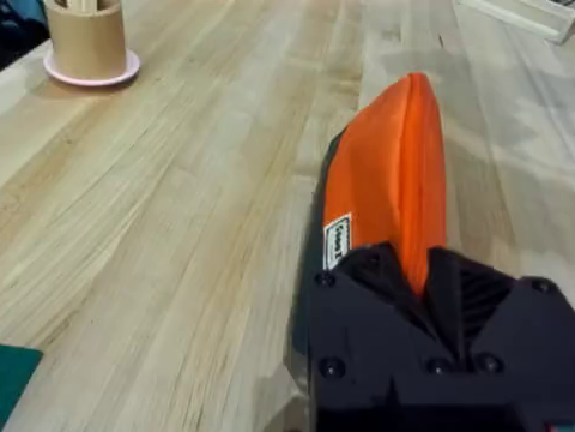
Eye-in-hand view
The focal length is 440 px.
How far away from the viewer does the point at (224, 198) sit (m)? 0.317m
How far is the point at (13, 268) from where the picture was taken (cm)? 25.1cm
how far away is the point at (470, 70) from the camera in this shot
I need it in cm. 54.9cm
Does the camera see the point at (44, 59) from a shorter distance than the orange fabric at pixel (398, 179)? no
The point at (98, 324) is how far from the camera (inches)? 9.2in
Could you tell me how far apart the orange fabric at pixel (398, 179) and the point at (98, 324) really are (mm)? 172mm
